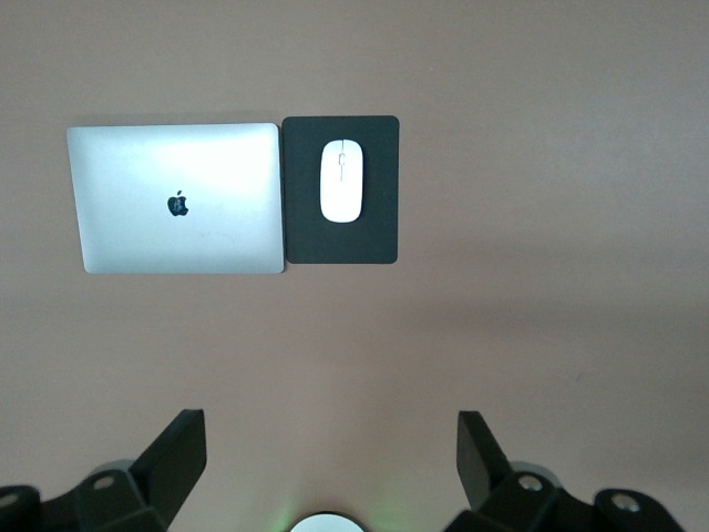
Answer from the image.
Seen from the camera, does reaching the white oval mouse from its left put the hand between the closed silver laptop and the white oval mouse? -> yes
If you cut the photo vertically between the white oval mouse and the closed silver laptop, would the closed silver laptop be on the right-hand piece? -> no
